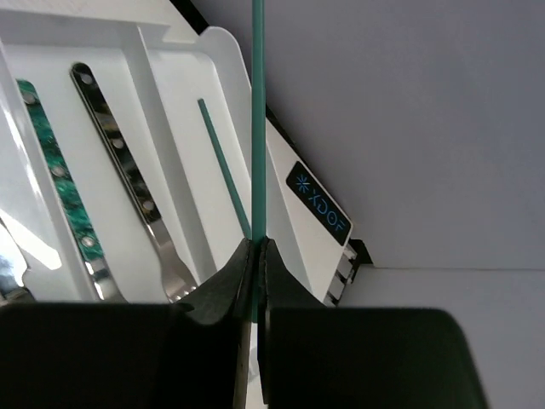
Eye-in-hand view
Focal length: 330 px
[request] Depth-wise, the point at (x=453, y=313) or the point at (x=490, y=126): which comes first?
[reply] the point at (x=490, y=126)
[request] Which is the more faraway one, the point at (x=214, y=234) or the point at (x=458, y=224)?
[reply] the point at (x=458, y=224)
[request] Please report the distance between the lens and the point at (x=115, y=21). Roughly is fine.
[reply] approximately 21 cm
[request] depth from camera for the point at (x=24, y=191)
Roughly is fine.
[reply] approximately 19 cm
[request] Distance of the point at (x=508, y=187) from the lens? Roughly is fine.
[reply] approximately 27 cm
